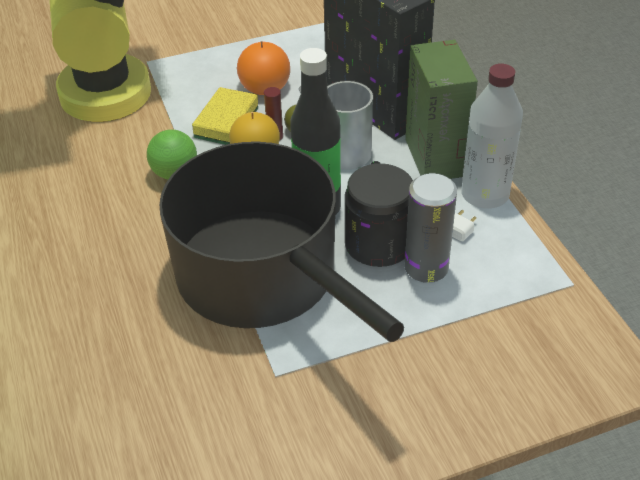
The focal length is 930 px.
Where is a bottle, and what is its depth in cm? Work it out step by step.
Position in the image: (317, 118)
Edge pixels: (291, 132), (339, 130)
Span in pixels = sqrt((339 - 291)^2 + (132 - 130)^2) = 48 px
Actual span: about 5.7 cm
Depth = focal length * actual span / span in pixels = 930 * 5.7 / 48 = 110.4 cm
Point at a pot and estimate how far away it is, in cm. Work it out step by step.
Position in the image: (258, 222)
Edge pixels: (186, 302), (334, 229)
Span in pixels = sqrt((334 - 186)^2 + (302 - 229)^2) = 165 px
Actual span: about 19.4 cm
Depth = focal length * actual span / span in pixels = 930 * 19.4 / 165 = 109.3 cm
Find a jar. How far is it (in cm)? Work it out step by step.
Position in the image: (377, 214)
Edge pixels: (370, 265), (380, 163)
Span in pixels = sqrt((380 - 370)^2 + (265 - 163)^2) = 102 px
Actual span: about 12.2 cm
Depth = focal length * actual span / span in pixels = 930 * 12.2 / 102 = 111.2 cm
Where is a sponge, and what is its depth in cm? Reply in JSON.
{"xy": [223, 114], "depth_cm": 131.5}
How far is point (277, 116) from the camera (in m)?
1.278
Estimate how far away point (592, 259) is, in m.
2.333
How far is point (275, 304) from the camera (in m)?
1.049
